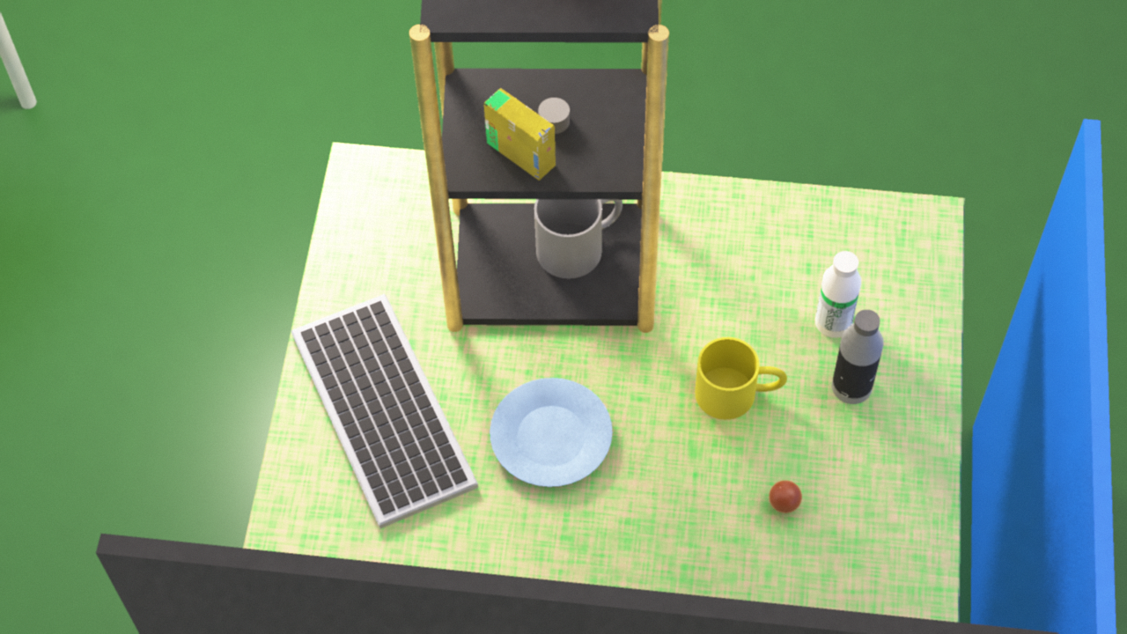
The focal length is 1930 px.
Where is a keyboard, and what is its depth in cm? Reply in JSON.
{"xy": [384, 411], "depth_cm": 239.9}
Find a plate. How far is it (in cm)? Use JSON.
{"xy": [550, 431], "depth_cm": 239.5}
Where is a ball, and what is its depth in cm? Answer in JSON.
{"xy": [785, 497], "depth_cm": 230.8}
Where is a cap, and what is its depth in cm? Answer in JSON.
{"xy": [556, 113], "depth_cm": 225.1}
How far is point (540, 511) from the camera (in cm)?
234.4
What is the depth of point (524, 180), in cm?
223.0
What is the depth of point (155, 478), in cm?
310.2
